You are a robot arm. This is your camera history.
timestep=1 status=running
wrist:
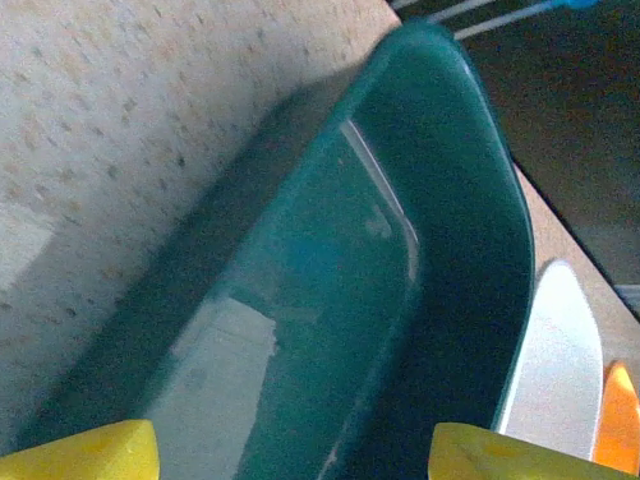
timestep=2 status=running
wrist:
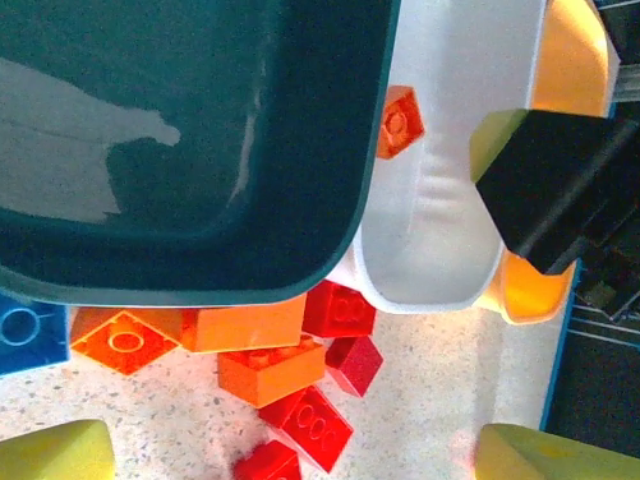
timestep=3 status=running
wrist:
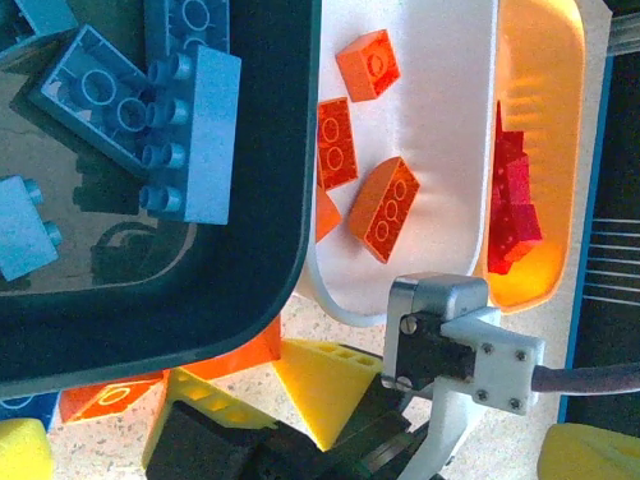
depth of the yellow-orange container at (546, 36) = 43.4 centimetres
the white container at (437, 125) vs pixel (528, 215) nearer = the white container at (437, 125)
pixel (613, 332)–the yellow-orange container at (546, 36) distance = 45.7 centimetres
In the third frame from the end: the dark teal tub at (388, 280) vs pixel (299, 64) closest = pixel (299, 64)
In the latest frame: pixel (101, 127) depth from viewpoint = 19.2 centimetres
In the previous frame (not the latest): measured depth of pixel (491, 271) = 32.7 centimetres
